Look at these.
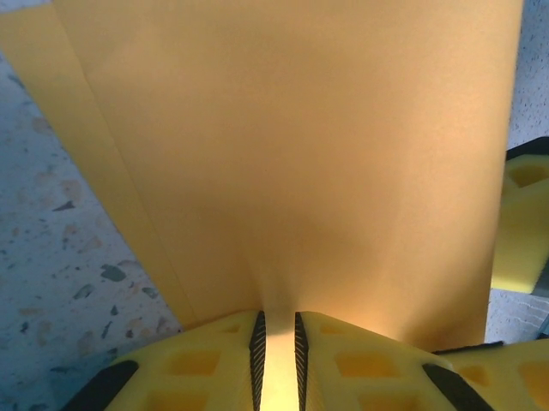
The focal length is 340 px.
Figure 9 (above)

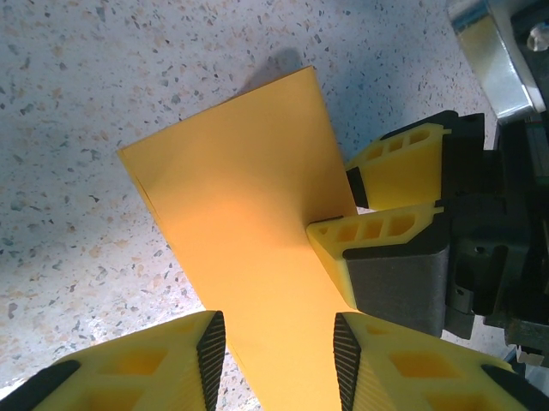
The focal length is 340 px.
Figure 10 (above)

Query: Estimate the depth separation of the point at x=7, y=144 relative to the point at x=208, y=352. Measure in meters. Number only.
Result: 0.025
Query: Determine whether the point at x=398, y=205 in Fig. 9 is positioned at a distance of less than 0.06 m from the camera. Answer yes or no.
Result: No.
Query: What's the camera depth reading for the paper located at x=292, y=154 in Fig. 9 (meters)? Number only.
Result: 0.083
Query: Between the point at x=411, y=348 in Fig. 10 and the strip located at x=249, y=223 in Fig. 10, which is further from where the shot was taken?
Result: strip located at x=249, y=223 in Fig. 10
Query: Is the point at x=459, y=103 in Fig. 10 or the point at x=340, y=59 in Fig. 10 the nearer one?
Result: point at x=340, y=59 in Fig. 10
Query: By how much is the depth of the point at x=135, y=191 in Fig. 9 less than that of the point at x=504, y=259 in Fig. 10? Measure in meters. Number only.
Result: 0.036
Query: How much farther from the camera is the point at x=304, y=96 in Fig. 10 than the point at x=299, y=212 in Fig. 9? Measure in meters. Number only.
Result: 0.064
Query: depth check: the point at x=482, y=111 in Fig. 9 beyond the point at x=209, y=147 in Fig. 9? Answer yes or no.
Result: Yes.
